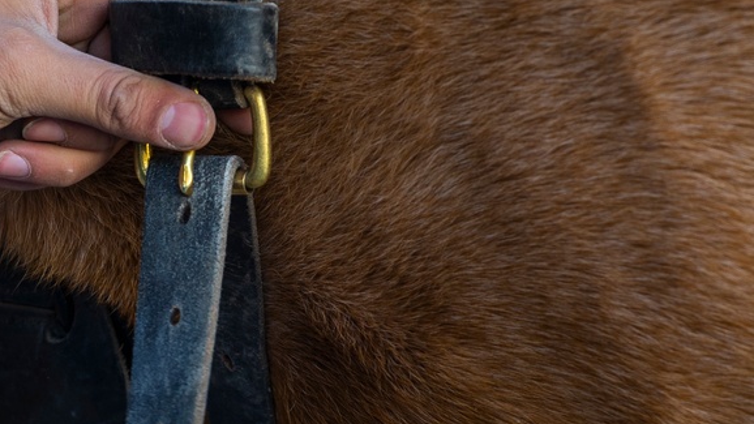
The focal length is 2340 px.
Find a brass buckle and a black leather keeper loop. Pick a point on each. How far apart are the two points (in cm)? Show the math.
Brass buckle: pixel (244, 171), depth ~ 86.5 cm
Black leather keeper loop: pixel (195, 38), depth ~ 85.5 cm
Gap in the image plane ~ 5.3 cm
Depth gap = 86.5 - 85.5 = 1.0 cm
Total distance = sqrt(gap in the image plane**2 + depth gap**2) = sqrt(5.3**2 + 1.0**2) = 5.4 cm
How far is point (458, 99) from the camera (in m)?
0.822
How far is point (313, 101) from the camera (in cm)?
85.5
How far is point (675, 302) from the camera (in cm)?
79.0
